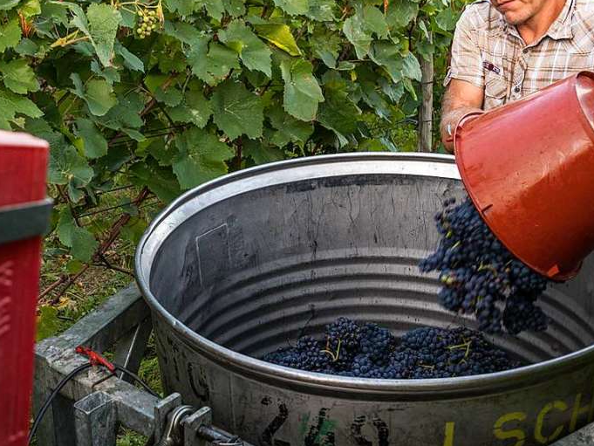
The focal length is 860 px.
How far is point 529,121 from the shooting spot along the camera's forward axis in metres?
1.77

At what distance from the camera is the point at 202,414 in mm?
1504

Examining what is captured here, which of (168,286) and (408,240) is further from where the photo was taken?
(408,240)

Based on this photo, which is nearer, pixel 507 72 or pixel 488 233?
pixel 488 233

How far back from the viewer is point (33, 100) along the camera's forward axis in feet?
7.24

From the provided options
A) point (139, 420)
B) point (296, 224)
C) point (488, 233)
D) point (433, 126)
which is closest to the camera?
point (139, 420)

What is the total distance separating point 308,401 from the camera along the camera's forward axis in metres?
1.52

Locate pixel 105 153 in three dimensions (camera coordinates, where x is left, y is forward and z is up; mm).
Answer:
(518, 2345, 189)

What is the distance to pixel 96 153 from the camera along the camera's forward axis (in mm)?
2275

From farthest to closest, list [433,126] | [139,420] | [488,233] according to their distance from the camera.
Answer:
1. [433,126]
2. [488,233]
3. [139,420]

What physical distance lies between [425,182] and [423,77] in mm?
1451

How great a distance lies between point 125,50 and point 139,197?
2.15 ft

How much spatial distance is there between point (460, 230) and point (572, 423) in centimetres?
57

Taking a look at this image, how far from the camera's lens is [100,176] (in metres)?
2.59

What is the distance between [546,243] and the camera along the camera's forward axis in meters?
1.76

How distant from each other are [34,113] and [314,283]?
1067mm

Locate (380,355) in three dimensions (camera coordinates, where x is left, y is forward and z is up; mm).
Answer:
(-245, 2497, -387)

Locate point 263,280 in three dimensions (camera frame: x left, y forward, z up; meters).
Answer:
(0.10, 2.55, -0.17)

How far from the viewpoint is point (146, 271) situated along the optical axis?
1.84 metres

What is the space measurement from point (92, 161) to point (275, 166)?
0.56m

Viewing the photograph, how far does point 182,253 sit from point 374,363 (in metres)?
0.68

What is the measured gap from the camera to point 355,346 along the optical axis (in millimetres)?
2530
